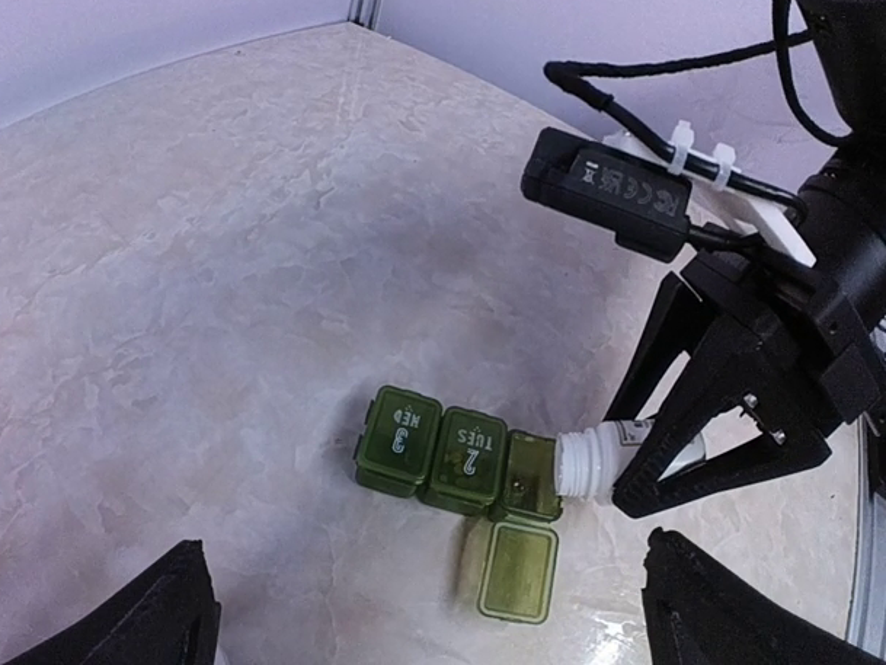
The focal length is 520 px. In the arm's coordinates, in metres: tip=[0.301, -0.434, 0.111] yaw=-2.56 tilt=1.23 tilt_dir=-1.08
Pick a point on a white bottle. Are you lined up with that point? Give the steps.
White bottle: pixel (597, 454)
Going straight down, the gripper lands at: (366, 636)
Error right in the picture ≈ 0.076 m
Error up in the picture ≈ 0.057 m
Picture right, in the arm's axes = (cos(yaw), sin(yaw)) = (cos(-2.56), sin(-2.56)) = (-0.836, -0.549)
Picture up, in the arm's axes = (-sin(yaw), cos(yaw)) = (0.549, -0.836)
Move = error right · picture right + error up · picture up = 0.076 · (-0.836, -0.549) + 0.057 · (0.549, -0.836) = (-0.032, -0.089) m
Target = tip + move = (0.301, -0.434) + (-0.032, -0.089) = (0.269, -0.523) m
Length of the move = √((-0.032)² + (-0.089)²) = 0.095 m
Lined up (within 0.02 m)? 0.095 ≥ 0.02, so no
